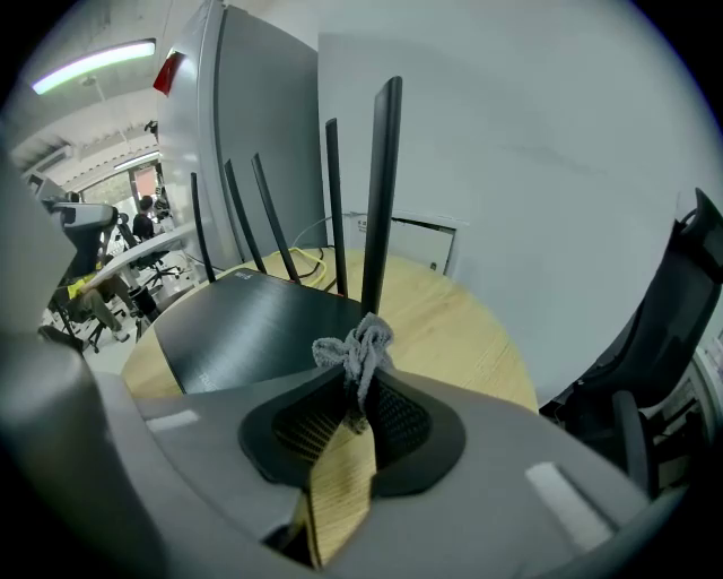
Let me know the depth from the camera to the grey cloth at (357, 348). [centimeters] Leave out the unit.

10.7

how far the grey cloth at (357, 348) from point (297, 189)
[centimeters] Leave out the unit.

63.8

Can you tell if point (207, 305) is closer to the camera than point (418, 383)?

No.

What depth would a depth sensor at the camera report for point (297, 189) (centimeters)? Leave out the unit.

55.9

